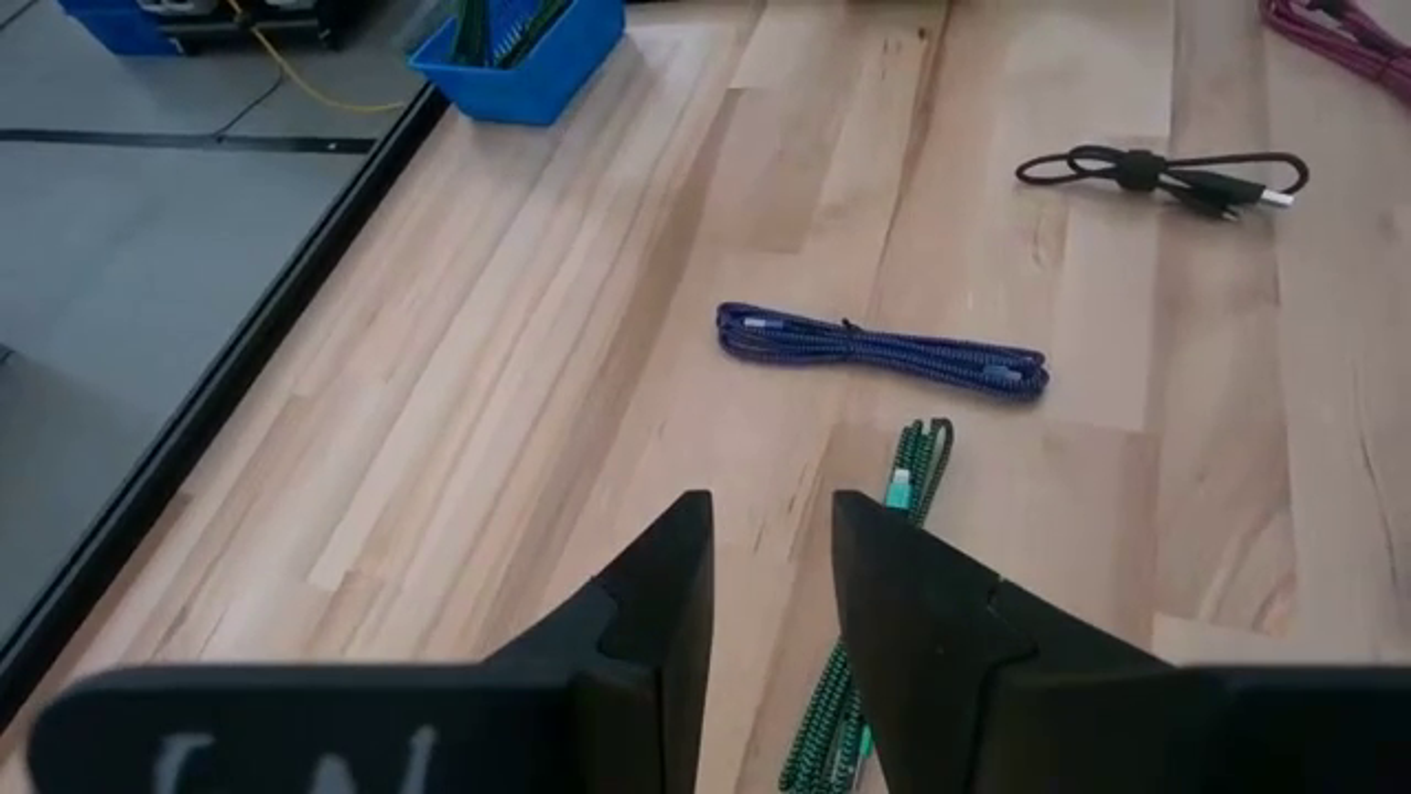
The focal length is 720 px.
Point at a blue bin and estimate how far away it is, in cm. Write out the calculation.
Pixel: (521, 95)
Edges: (434, 83), (606, 55)
Apparent span = sqrt((606 - 434)^2 + (83 - 55)^2) = 174 px
Real span: about 13.2 cm
Distance = focal length * real span / apparent span = 720 * 13.2 / 174 = 54.6 cm
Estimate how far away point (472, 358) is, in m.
0.434
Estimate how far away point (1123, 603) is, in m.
0.277
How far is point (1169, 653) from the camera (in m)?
0.264
